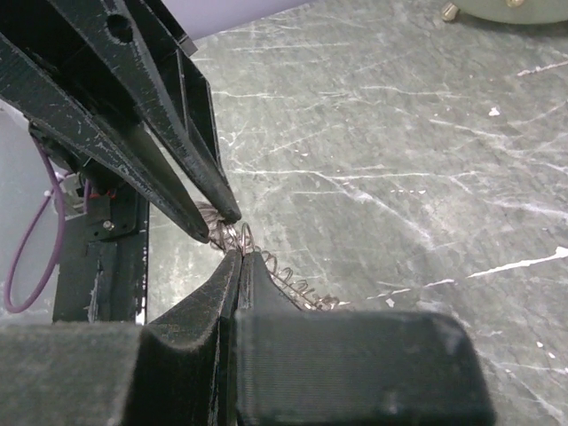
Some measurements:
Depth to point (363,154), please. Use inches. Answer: 18.3 inches.
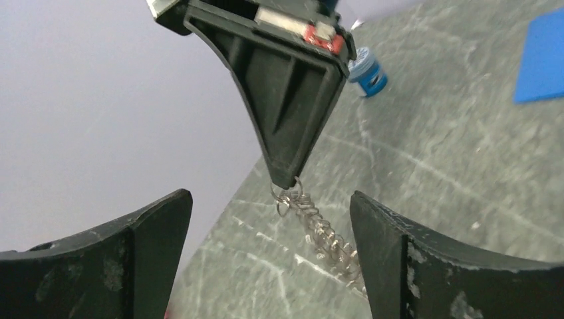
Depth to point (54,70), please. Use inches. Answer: 18.2 inches.
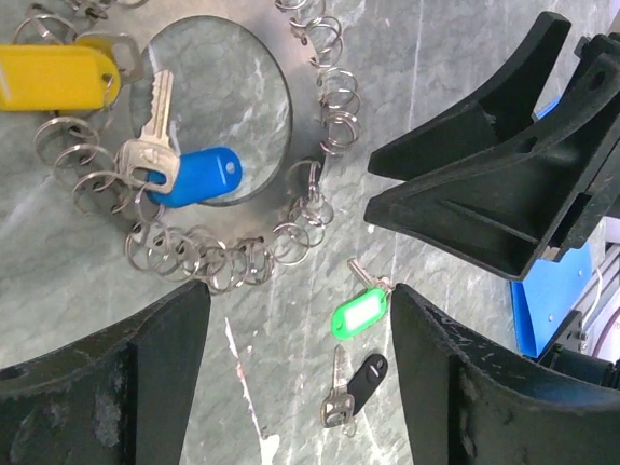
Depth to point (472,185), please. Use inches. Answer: 8.2 inches.
